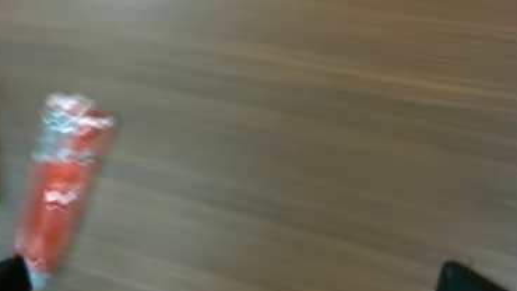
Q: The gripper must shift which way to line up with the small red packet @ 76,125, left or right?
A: Left.
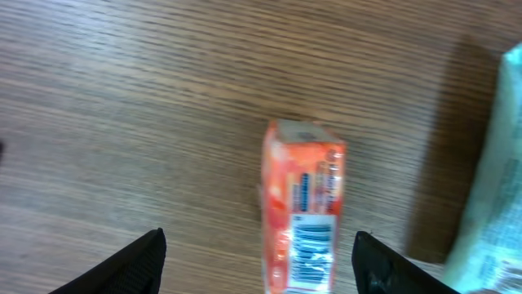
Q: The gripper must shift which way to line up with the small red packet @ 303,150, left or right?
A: Right.
